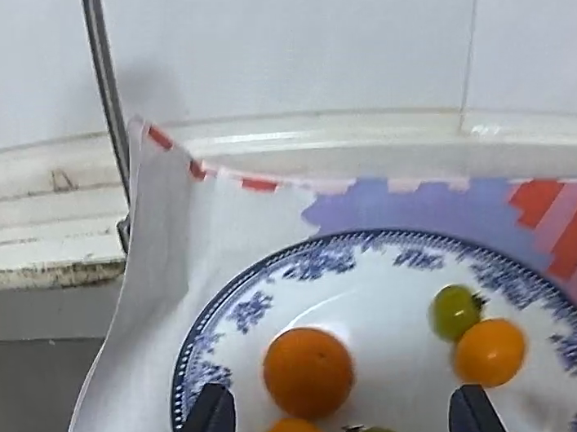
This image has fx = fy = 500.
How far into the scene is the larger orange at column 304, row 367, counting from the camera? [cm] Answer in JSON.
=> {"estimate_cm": 20.6}
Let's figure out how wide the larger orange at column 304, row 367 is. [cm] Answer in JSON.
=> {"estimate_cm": 4.0}
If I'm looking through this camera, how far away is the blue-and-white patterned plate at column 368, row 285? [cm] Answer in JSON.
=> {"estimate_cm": 28.7}
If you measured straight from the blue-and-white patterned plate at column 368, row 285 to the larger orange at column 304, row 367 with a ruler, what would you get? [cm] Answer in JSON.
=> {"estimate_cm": 9.2}
